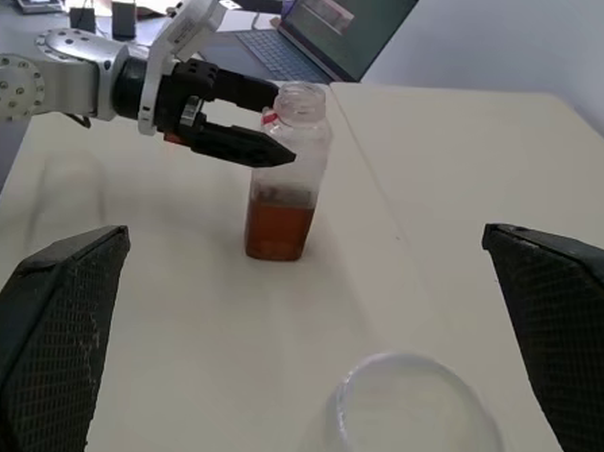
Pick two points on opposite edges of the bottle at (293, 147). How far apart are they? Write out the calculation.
Real size ≈ 14.4 cm
Edge pixels: (274, 260), (304, 84)
Size in the image = √((304 - 274)² + (260 - 84)²) = 179 px
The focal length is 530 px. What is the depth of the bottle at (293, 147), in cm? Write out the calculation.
Depth = focal length × real size / size in the image = 530 × 14.4 / 179 = 42.6 cm
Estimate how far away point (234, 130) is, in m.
0.375
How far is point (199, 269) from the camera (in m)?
0.426
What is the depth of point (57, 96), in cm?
37.3
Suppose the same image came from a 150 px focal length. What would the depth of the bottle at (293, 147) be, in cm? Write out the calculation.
Depth = focal length × real size / size in the image = 150 × 14.4 / 179 = 12.1 cm
